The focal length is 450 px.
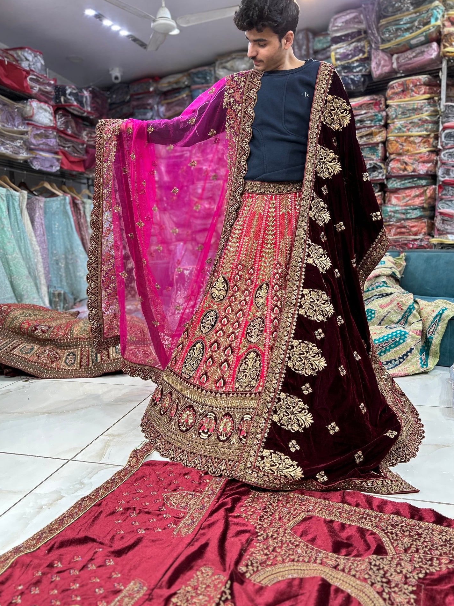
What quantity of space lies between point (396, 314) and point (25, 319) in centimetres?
230

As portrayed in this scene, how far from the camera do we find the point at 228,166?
1.69 m

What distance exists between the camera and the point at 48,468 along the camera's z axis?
149 centimetres

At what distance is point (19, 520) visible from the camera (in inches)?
47.4

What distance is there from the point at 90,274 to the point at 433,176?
11.0 ft

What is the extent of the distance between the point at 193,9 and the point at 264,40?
10.7 ft

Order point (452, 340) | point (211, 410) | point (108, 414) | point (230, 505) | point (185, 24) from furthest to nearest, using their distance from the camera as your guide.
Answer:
point (185, 24) → point (452, 340) → point (108, 414) → point (211, 410) → point (230, 505)

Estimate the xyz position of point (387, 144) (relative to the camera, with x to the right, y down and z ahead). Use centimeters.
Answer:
(147, -144, 411)

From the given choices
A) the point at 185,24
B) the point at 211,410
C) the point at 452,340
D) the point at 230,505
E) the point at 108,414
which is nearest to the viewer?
the point at 230,505

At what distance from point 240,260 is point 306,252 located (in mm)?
242

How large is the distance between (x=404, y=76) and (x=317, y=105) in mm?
3145

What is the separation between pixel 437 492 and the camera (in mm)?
1315

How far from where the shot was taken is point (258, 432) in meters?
1.34

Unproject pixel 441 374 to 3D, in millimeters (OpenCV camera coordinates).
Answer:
(1202, 403, 2528)

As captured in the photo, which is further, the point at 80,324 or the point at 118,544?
the point at 80,324

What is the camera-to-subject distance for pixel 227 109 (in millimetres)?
1649

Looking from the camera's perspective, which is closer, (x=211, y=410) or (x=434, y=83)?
(x=211, y=410)

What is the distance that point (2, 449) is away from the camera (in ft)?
5.34

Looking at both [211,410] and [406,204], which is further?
[406,204]

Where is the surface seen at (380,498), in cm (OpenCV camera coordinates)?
(43, 55, 127)

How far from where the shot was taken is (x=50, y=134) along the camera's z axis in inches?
180

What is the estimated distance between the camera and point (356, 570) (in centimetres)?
94

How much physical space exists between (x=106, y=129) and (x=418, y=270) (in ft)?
8.08
